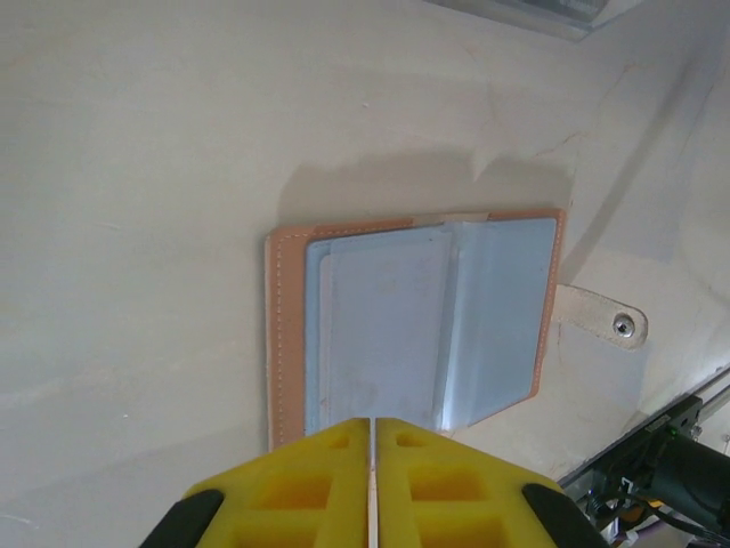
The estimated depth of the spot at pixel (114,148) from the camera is 11 cm.
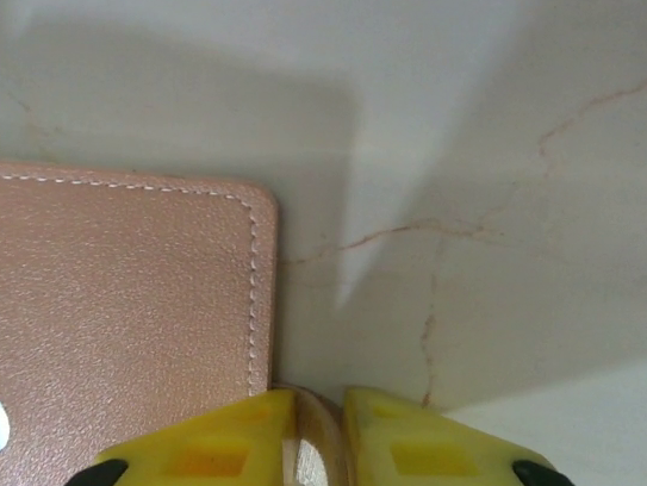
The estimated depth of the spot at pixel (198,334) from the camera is 9 cm.
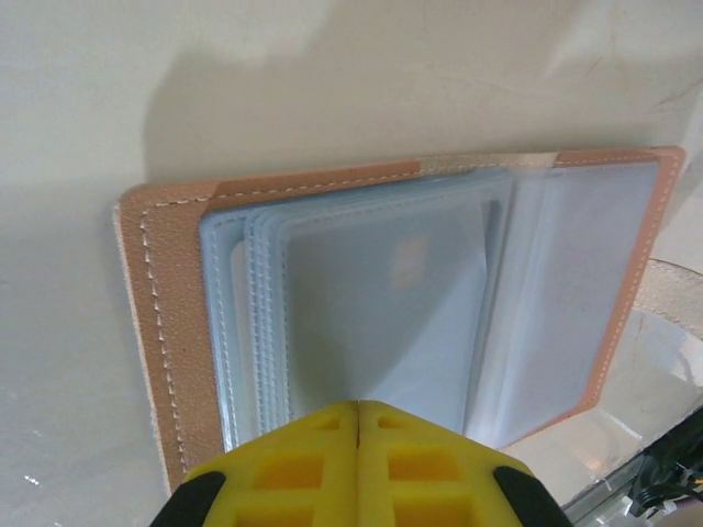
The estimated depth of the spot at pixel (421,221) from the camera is 9 cm.
